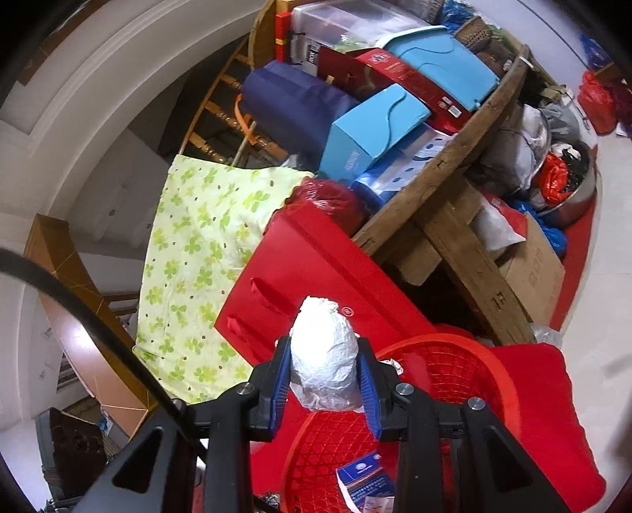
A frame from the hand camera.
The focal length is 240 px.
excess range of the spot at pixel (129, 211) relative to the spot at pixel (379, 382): 222.6 centimetres
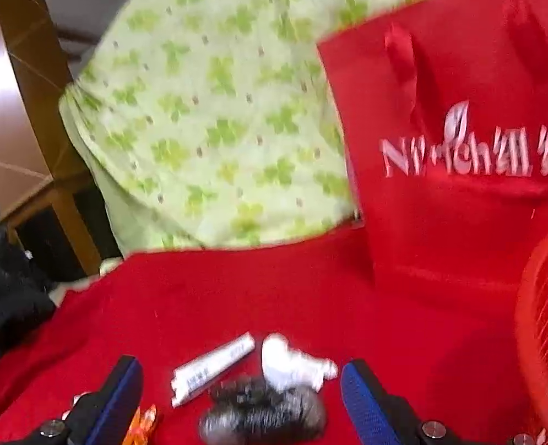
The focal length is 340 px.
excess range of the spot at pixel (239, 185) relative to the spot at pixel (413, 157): 69.7 centimetres
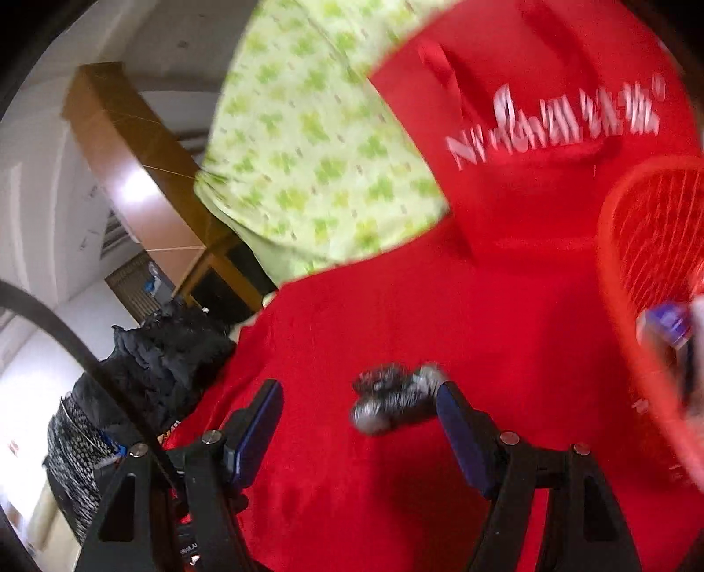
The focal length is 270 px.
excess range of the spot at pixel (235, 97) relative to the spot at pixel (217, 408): 16.4 centimetres
